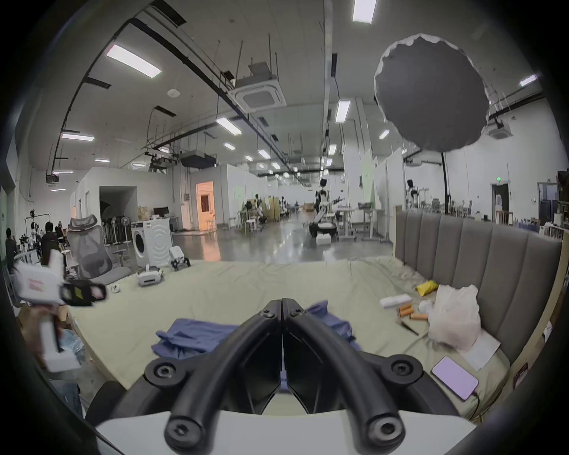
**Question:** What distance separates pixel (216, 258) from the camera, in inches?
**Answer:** 125.3 inches, roughly.

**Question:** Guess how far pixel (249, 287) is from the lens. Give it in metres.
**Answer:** 0.863 metres from the camera.

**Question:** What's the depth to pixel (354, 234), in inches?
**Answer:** 168.5 inches from the camera.

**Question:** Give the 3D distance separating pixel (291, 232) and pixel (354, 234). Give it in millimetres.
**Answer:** Around 2051 millimetres, point to point.

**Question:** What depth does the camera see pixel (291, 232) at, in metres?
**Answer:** It's 5.474 metres away.

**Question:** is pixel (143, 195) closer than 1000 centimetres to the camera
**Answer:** Yes

